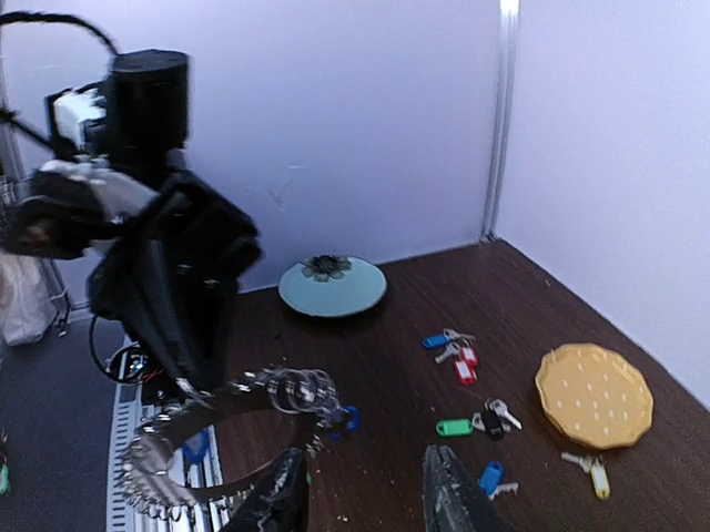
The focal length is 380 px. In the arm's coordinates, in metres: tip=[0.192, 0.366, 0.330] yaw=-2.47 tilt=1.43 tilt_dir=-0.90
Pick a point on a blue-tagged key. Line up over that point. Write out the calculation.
Blue-tagged key: at (492, 477)
Spot straight below the gripper: below the picture
Gap right in the picture ≈ 0.147 m
Gap up in the picture ≈ 0.140 m
Picture right, in the arm's axes = (cos(yaw), sin(yaw)) = (cos(-2.47), sin(-2.47)) = (-0.783, -0.622)
Picture up, in the arm's axes = (-sin(yaw), cos(yaw)) = (0.622, -0.783)
Move = gap right × picture right + gap up × picture up = 0.147 × (-0.783, -0.622) + 0.140 × (0.622, -0.783) = (-0.028, -0.201) m
Goal = tip + move = (0.192, 0.366) + (-0.028, -0.201) = (0.164, 0.165) m
Distance to move = √((-0.028)² + (-0.201)²) = 0.203 m
Lined up to begin with (within 0.02 m)? 0.203 ≥ 0.02, so no
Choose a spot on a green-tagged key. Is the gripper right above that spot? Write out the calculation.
Green-tagged key: at (449, 427)
Spot straight below the gripper: below the picture
Gap right in the picture ≈ 0.108 m
Gap up in the picture ≈ 0.221 m
Picture right, in the arm's axes = (cos(yaw), sin(yaw)) = (cos(-2.47), sin(-2.47)) = (-0.783, -0.622)
Picture up, in the arm's axes = (-sin(yaw), cos(yaw)) = (0.622, -0.783)
Move = gap right × picture right + gap up × picture up = 0.108 × (-0.783, -0.622) + 0.221 × (0.622, -0.783) = (0.053, -0.240) m
Goal = tip + move = (0.192, 0.366) + (0.053, -0.240) = (0.245, 0.126) m
Distance to move = √(0.053² + (-0.240)²) = 0.246 m
Lined up (within 0.02 m)? 0.246 ≥ 0.02, so no
